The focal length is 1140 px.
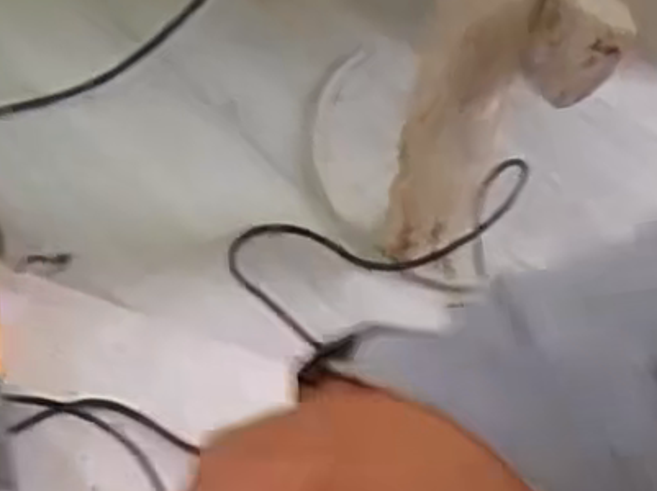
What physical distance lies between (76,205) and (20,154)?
0.221 feet

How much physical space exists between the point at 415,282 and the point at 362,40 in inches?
11.22

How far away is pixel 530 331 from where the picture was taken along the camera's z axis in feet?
0.793

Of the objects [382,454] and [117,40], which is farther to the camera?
[117,40]

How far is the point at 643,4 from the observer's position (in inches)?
65.85

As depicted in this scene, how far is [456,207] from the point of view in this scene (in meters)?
1.032

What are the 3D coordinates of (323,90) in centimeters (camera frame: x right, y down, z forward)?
(-0.5, -15.1, 110.8)

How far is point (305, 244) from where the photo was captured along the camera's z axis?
1.041 meters

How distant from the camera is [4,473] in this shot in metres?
0.818

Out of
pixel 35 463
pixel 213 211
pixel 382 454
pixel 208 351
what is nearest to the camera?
pixel 382 454

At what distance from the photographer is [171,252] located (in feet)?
3.327

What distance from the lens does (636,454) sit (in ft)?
0.736

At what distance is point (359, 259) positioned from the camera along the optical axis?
103.9 centimetres

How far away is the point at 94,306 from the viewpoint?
932 mm

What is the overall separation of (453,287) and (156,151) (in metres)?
0.299

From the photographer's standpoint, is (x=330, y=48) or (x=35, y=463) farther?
(x=330, y=48)

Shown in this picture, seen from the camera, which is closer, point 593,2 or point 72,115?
point 593,2

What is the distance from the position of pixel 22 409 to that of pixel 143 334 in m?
0.121

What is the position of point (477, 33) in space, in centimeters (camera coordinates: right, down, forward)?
(12.0, -17.1, 92.5)

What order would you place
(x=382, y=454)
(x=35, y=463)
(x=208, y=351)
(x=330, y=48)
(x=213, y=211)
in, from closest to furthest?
(x=382, y=454) < (x=35, y=463) < (x=208, y=351) < (x=213, y=211) < (x=330, y=48)

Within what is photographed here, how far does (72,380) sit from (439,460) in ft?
2.346

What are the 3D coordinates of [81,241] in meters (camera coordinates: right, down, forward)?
(-0.216, -0.003, 0.987)

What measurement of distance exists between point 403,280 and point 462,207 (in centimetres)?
8.5
